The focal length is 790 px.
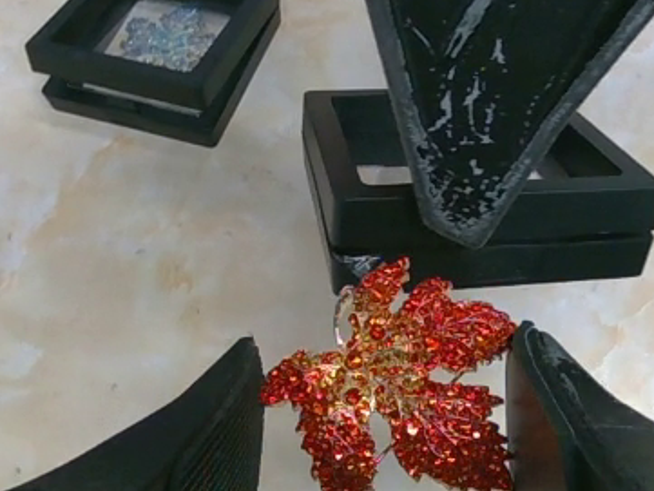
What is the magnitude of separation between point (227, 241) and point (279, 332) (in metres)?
0.039

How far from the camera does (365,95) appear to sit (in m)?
0.204

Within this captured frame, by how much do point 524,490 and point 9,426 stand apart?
0.180m

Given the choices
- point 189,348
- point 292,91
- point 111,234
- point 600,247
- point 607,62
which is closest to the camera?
point 607,62

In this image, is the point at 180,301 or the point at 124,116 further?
the point at 124,116

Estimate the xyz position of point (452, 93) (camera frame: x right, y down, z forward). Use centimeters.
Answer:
(2.2, -2.6, 13.3)

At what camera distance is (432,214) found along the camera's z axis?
14.3cm

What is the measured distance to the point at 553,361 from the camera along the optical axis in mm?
126

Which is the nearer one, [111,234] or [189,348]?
[189,348]

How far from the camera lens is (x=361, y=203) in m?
0.150

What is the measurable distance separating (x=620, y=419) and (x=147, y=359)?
0.595 ft

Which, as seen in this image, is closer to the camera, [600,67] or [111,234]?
[600,67]

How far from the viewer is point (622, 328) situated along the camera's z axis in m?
0.242

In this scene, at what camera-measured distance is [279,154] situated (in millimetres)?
288

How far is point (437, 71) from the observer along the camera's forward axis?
0.432ft

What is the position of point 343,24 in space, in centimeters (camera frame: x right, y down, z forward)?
(0.7, -8.9, 31.8)

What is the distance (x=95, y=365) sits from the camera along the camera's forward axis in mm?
254

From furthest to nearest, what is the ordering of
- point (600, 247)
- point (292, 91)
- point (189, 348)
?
point (292, 91)
point (189, 348)
point (600, 247)

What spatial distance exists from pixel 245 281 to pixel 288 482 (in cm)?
6.9

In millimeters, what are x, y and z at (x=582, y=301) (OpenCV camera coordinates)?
(83, 18, 248)

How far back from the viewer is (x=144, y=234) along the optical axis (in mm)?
277

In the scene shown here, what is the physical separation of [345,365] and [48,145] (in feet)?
0.658

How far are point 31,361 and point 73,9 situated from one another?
0.131 m
